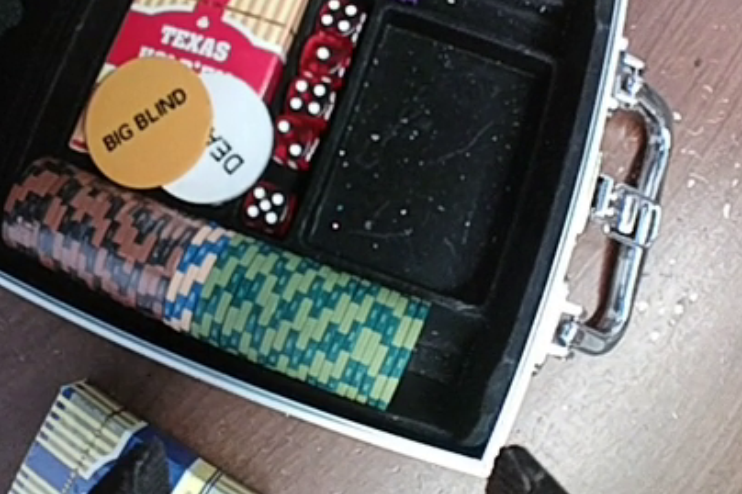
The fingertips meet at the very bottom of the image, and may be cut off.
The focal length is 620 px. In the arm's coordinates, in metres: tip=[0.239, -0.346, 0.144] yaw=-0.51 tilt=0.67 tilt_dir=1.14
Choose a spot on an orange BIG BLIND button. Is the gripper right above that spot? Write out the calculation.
Orange BIG BLIND button: pixel (147, 122)
Going straight down, the gripper lands at: (348, 400)
Gap right in the picture ≈ -0.071 m
Gap up in the picture ≈ 0.093 m
Picture right, in the arm's axes = (cos(yaw), sin(yaw)) = (cos(-0.51), sin(-0.51)) = (0.873, -0.488)
Picture up, in the arm's axes = (-sin(yaw), cos(yaw)) = (0.488, 0.873)
Move = gap right × picture right + gap up × picture up = -0.071 × (0.873, -0.488) + 0.093 × (0.488, 0.873) = (-0.017, 0.116) m
Goal = tip + move = (0.239, -0.346) + (-0.017, 0.116) = (0.222, -0.230) m
Length of the move = √((-0.017)² + 0.116²) = 0.117 m
Lined up (within 0.02 m)? 0.117 ≥ 0.02, so no
